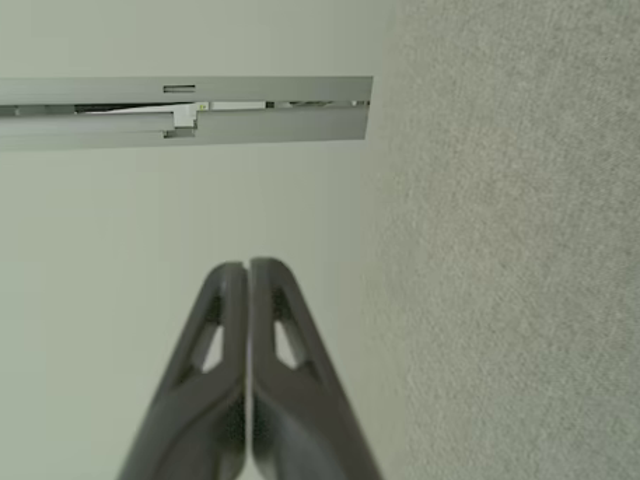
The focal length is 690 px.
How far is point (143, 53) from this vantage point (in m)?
0.719

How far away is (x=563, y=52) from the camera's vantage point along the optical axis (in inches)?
9.08

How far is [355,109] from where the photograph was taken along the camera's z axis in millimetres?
802

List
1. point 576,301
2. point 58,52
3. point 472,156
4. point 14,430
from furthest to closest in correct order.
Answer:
1. point 14,430
2. point 58,52
3. point 472,156
4. point 576,301

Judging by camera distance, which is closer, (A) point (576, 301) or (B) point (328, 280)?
(A) point (576, 301)

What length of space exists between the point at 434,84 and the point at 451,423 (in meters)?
0.153

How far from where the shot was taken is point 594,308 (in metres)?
0.220

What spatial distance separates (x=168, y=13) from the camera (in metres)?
0.703

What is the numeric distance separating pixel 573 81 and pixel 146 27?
0.573 m

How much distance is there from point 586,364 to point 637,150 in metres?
0.067

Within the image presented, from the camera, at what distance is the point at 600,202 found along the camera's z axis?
21.6 cm

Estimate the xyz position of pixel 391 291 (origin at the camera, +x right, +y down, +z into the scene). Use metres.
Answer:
(0.037, 0.029, 0.391)

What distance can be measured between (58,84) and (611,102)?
2.099 feet

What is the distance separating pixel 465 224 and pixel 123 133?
0.555 m

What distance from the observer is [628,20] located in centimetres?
20.2

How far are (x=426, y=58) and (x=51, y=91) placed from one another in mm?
516

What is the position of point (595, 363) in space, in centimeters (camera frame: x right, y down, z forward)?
(8.1, 3.7, 22.2)

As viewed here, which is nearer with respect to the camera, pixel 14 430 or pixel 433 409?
pixel 433 409

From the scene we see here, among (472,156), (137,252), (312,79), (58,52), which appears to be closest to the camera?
(472,156)

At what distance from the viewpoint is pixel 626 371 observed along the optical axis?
0.209 meters

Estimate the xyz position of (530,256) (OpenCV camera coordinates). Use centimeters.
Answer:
(7.1, 0.6, 25.3)

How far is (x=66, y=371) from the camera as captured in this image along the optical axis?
93.1cm

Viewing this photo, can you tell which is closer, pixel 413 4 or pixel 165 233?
pixel 413 4
